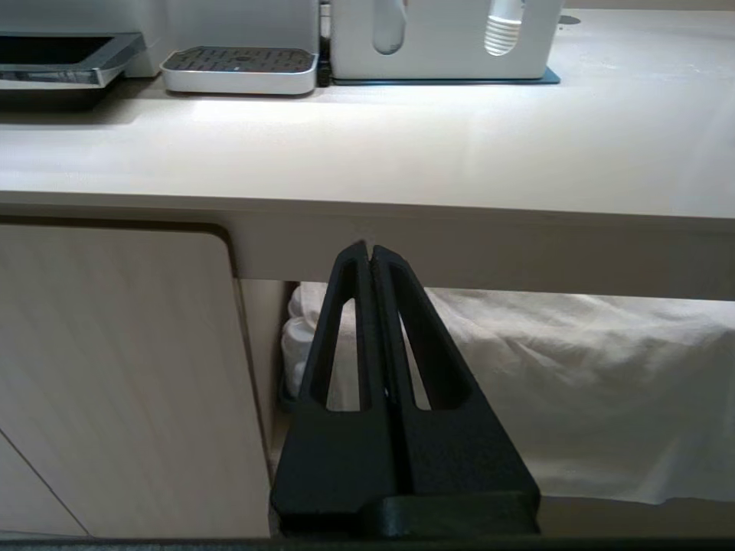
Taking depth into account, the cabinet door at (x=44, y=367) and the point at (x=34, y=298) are 13.6 centimetres apart.
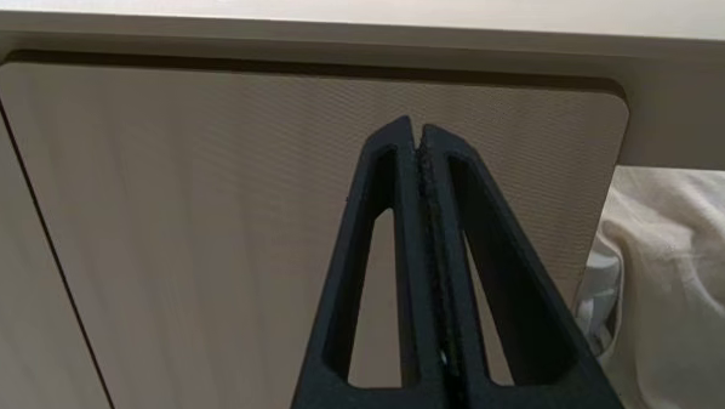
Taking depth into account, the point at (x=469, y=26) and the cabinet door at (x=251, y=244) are 24.0 centimetres apart.
